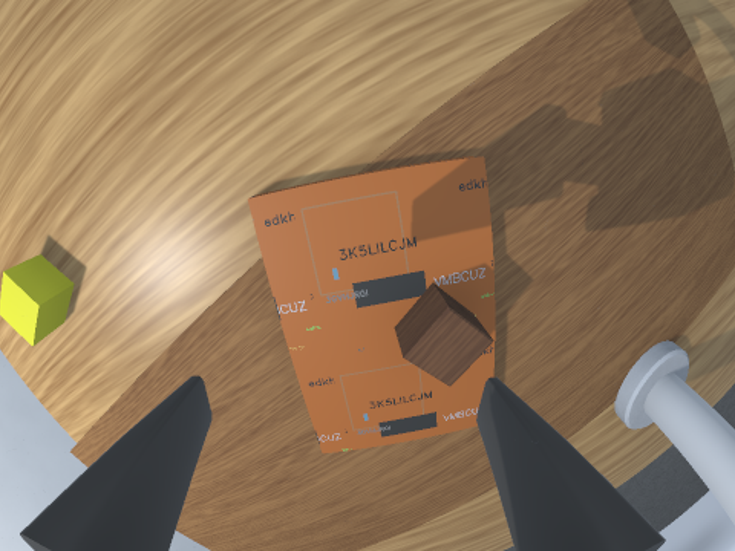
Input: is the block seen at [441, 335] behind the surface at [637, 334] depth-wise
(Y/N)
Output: N
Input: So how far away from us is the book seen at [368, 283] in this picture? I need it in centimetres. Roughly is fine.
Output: 18 centimetres
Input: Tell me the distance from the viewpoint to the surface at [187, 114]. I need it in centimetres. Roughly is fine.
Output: 16 centimetres
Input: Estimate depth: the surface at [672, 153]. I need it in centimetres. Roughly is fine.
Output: 19 centimetres
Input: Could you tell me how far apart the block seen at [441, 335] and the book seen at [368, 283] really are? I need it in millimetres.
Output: 48 millimetres
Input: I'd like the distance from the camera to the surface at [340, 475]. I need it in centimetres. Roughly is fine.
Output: 26 centimetres
